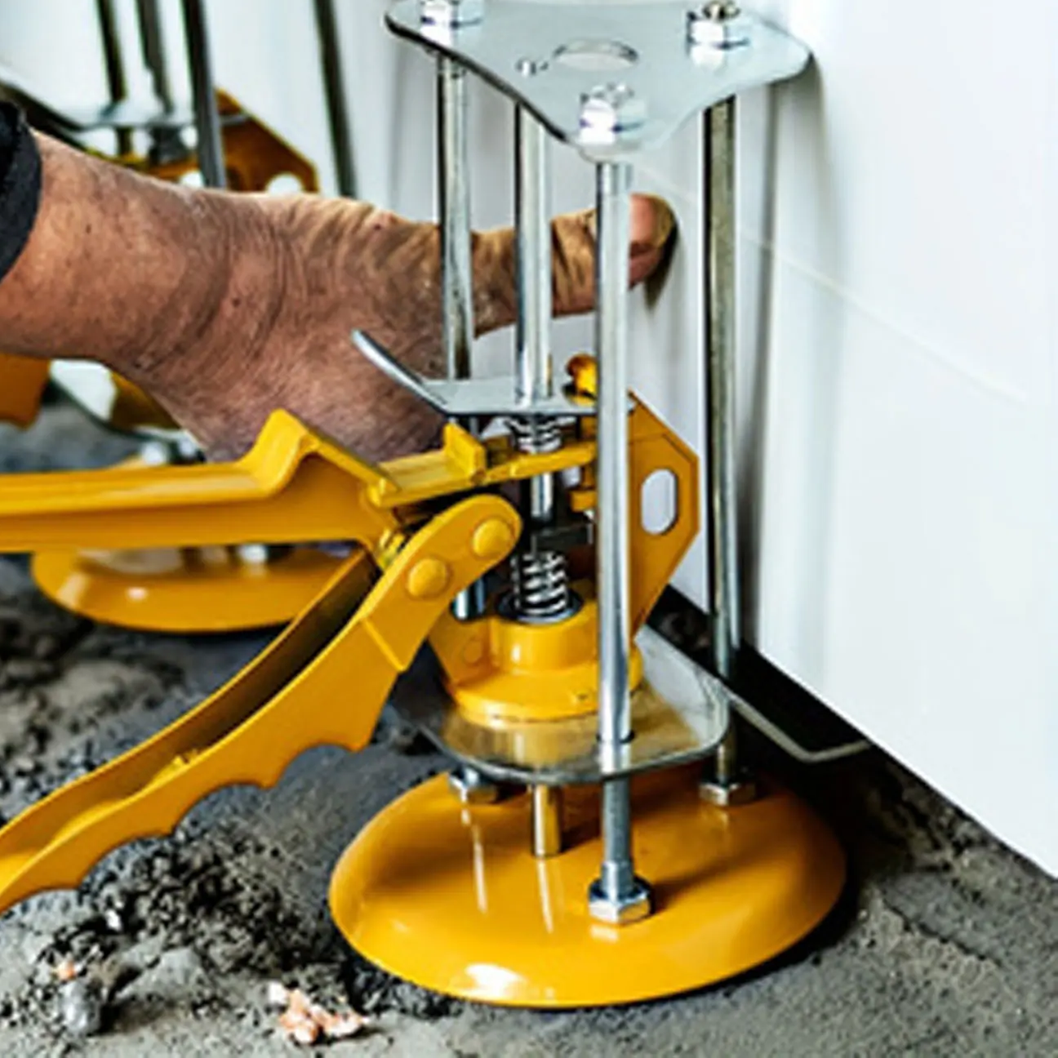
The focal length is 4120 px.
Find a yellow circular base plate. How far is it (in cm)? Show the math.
Location: (541, 917)
Edge pixels: (333, 905), (842, 882)
Apparent size = sqrt((842 - 333)^2 + (905 - 882)^2) = 510 px
True size ≈ 12.3 cm
Depth = focal length * true size / apparent size = 4120 * 12.3 / 510 = 99.4 cm
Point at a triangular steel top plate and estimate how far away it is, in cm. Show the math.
Location: (598, 56)
Edge pixels: (387, 25), (798, 72)
Apparent size = sqrt((798 - 387)^2 + (72 - 25)^2) = 414 px
True size ≈ 9.3 cm
Depth = focal length * true size / apparent size = 4120 * 9.3 / 414 = 92.6 cm
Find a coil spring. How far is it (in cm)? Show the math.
Location: (540, 566)
Edge pixels: (535, 417), (542, 620)
Apparent size = sqrt((542 - 535)^2 + (620 - 417)^2) = 203 px
True size ≈ 4.8 cm
Depth = focal length * true size / apparent size = 4120 * 4.8 / 203 = 97.4 cm
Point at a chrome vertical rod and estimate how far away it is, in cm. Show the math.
Location: (615, 545)
Edge pixels: (611, 163), (615, 921)
Apparent size = sqrt((615 - 611)^2 + (921 - 163)^2) = 758 px
True size ≈ 17.1 cm
Depth = focal length * true size / apparent size = 4120 * 17.1 / 758 = 92.9 cm
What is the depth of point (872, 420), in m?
0.933
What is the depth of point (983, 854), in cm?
102.8
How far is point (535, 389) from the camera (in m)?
0.947
